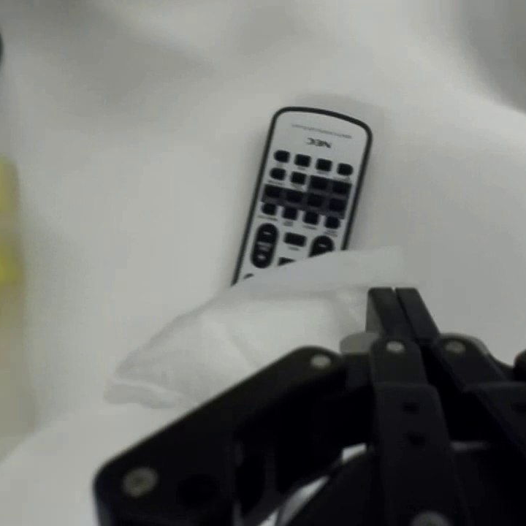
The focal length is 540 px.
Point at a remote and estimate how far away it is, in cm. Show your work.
Position in the image: (311, 172)
Edges: (254, 190), (354, 214)
Span in the image = sqrt((354 - 254)^2 + (214 - 190)^2) = 103 px
Actual span: about 5.0 cm
Depth = focal length * actual span / span in the image = 540 * 5.0 / 103 = 26.2 cm
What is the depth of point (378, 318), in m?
0.151
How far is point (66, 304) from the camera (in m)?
0.286
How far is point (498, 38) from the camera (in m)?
0.275
